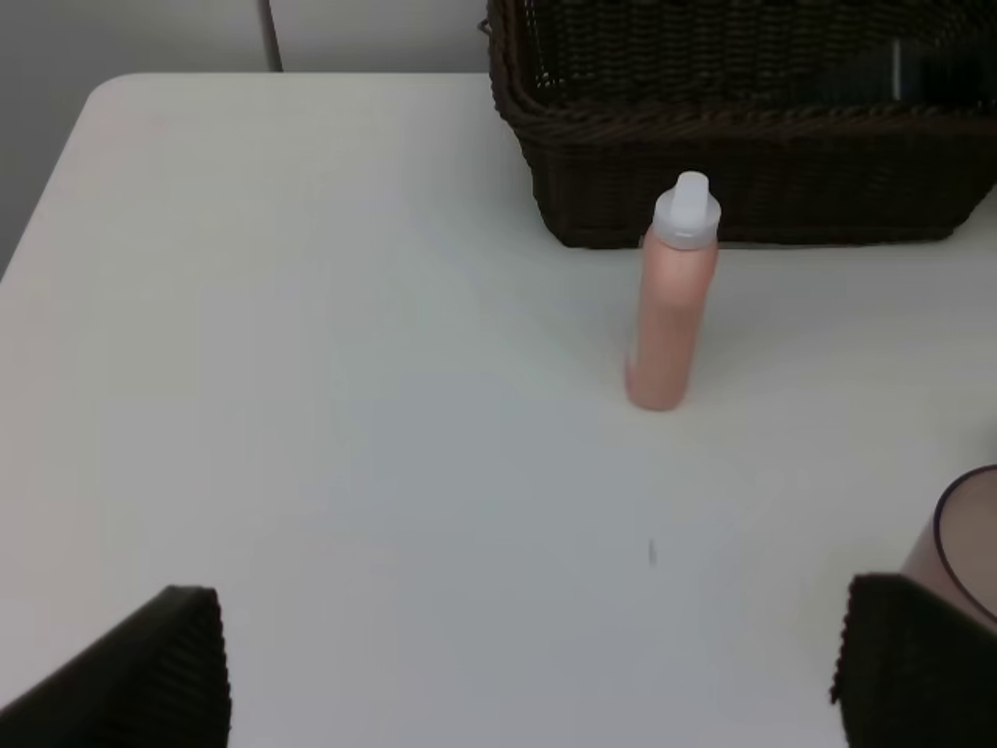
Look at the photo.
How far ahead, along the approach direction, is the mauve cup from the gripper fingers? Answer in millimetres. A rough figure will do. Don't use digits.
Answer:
One hundred seventy-six millimetres
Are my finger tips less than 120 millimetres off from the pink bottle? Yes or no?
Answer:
No
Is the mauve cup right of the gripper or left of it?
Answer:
Right
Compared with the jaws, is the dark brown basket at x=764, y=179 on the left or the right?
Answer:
Right
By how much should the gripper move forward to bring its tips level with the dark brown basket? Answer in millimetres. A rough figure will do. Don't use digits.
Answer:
Three hundred ninety-three millimetres
